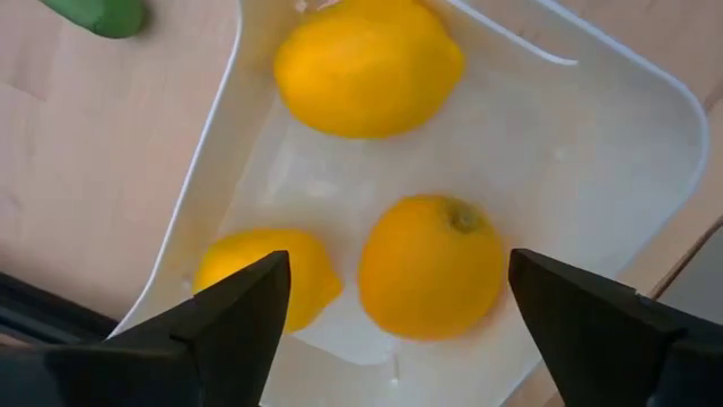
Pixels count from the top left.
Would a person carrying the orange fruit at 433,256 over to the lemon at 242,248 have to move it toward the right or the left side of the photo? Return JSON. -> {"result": "left"}
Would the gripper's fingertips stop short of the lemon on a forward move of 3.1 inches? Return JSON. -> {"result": false}
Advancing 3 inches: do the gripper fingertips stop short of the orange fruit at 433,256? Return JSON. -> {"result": false}
